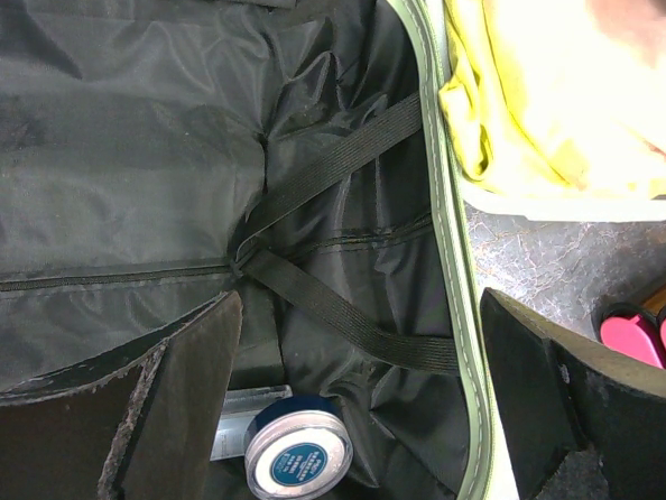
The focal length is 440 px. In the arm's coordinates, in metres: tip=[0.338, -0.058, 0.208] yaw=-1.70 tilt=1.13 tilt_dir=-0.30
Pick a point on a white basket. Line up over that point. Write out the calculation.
White basket: pixel (617, 211)
Going straight down, the gripper lands at: (282, 324)
Offset right in the picture: about 0.226 m
Offset up in the picture: about 0.080 m
Picture right, in the arm's axes = (cos(yaw), sin(yaw)) = (cos(-1.70), sin(-1.70)) = (-0.129, -0.992)
Picture up, in the arm's axes = (-sin(yaw), cos(yaw)) = (0.992, -0.129)
Move = offset right * picture right + offset up * picture up = 0.226 * (-0.129, -0.992) + 0.080 * (0.992, -0.129) = (0.050, -0.235) m
New position = tip + move = (0.338, -0.058) + (0.050, -0.235) = (0.388, -0.293) m
Distance to move = sqrt(0.050^2 + (-0.235)^2) = 0.240 m
Lined up before moving (within 0.02 m)? 0.240 >= 0.02, so no
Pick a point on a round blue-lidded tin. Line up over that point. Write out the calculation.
Round blue-lidded tin: pixel (299, 452)
Going straight down, the gripper lands at: (282, 324)
Offset right in the picture: about 0.008 m
Offset up in the picture: about -0.077 m
Picture right, in the arm's axes = (cos(yaw), sin(yaw)) = (cos(-1.70), sin(-1.70)) = (-0.129, -0.992)
Picture up, in the arm's axes = (-sin(yaw), cos(yaw)) = (0.992, -0.129)
Move = offset right * picture right + offset up * picture up = 0.008 * (-0.129, -0.992) + (-0.077) * (0.992, -0.129) = (-0.077, 0.002) m
New position = tip + move = (0.338, -0.058) + (-0.077, 0.002) = (0.261, -0.056) m
Distance to move = sqrt((-0.077)^2 + 0.002^2) = 0.077 m
Lined up before moving (within 0.02 m)? 0.077 >= 0.02, so no
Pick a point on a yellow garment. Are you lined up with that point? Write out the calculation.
Yellow garment: pixel (536, 132)
Going straight down, the gripper lands at: (282, 324)
Offset right in the picture: about 0.138 m
Offset up in the picture: about 0.116 m
Picture right, in the arm's axes = (cos(yaw), sin(yaw)) = (cos(-1.70), sin(-1.70)) = (-0.129, -0.992)
Picture up, in the arm's axes = (-sin(yaw), cos(yaw)) = (0.992, -0.129)
Move = offset right * picture right + offset up * picture up = 0.138 * (-0.129, -0.992) + 0.116 * (0.992, -0.129) = (0.097, -0.152) m
New position = tip + move = (0.338, -0.058) + (0.097, -0.152) = (0.435, -0.210) m
Distance to move = sqrt(0.097^2 + (-0.152)^2) = 0.180 m
Lined up (within 0.02 m)? 0.180 >= 0.02, so no
